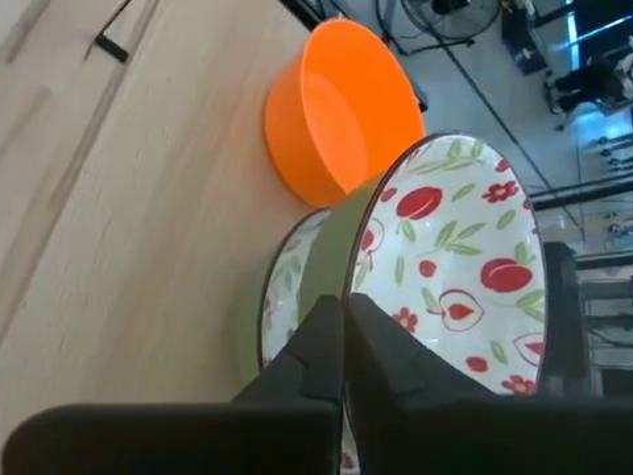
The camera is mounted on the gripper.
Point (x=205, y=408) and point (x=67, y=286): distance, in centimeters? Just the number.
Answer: 15.3
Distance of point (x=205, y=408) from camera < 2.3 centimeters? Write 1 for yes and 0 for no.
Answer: 0
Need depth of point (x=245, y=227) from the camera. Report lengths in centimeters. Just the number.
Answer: 22.8
